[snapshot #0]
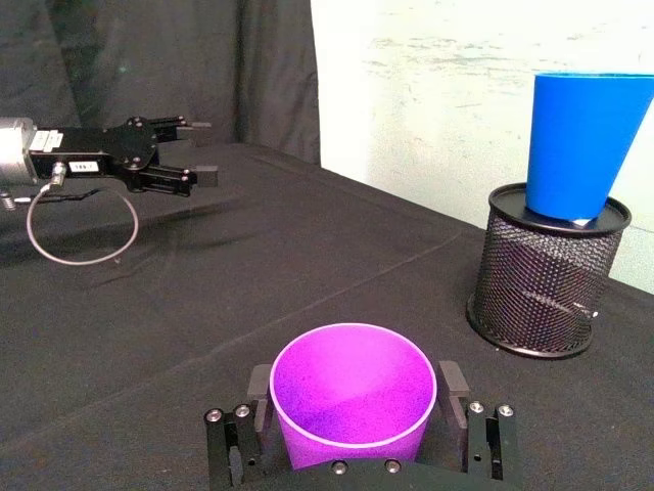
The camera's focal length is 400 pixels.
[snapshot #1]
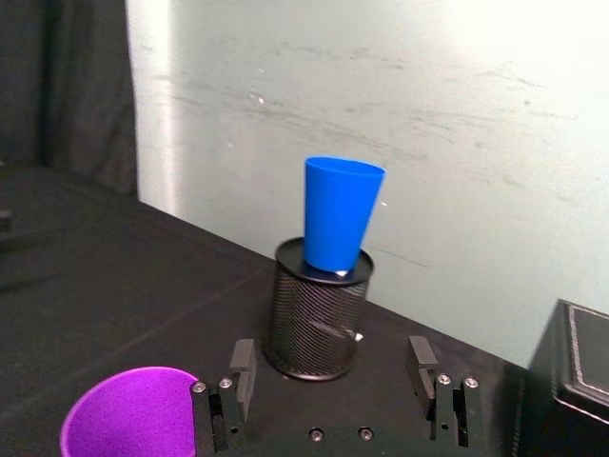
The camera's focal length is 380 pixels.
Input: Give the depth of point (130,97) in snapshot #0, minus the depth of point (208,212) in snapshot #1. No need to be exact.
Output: -10 in
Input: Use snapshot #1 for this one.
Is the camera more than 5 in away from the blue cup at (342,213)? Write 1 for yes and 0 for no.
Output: 1
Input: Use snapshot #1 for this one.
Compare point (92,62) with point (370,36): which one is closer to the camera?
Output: Point (370,36)
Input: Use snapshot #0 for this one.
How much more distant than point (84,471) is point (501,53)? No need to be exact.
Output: 18 in
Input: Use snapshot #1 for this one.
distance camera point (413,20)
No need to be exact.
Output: 23 in
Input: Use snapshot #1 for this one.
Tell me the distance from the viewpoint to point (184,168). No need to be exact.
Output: 40 in
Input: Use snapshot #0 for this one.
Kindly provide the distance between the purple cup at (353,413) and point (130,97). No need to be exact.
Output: 30 in
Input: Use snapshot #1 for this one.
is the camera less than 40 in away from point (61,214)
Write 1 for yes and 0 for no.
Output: 1
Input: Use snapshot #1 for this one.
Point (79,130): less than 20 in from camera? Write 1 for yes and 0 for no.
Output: 0
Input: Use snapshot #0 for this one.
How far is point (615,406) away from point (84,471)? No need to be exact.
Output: 12 in
